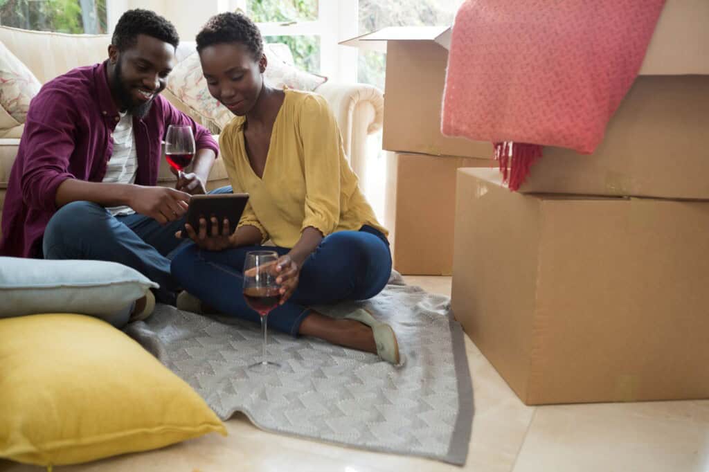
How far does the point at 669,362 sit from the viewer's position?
4.28 ft

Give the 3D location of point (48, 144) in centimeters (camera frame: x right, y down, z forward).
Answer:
(-75, -22, 164)

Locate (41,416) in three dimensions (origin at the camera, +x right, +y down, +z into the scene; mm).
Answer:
(-451, 261, 966)

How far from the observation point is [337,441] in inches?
44.5

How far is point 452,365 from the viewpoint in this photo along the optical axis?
4.82ft

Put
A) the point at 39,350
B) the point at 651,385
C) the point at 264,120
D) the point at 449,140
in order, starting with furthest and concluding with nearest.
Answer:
the point at 449,140 → the point at 264,120 → the point at 651,385 → the point at 39,350

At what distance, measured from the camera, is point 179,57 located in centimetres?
288

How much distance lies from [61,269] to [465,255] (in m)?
0.92

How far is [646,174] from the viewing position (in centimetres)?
124

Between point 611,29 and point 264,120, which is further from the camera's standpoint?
point 264,120

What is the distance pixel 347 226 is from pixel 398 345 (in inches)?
13.8

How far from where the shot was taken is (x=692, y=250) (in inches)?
49.6

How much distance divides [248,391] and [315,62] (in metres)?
3.08

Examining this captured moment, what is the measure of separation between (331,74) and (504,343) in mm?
2948

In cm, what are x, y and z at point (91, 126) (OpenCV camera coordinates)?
(-68, -28, 173)

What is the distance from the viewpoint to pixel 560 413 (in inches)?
49.9

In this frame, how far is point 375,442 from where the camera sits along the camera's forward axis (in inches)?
44.3

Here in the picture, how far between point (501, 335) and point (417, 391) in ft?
0.76

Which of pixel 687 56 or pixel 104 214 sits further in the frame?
pixel 104 214

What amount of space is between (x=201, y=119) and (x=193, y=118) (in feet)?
0.14

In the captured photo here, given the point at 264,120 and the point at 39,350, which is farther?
the point at 264,120

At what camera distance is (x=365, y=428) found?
46.2 inches

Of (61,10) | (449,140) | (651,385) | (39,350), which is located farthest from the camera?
(61,10)
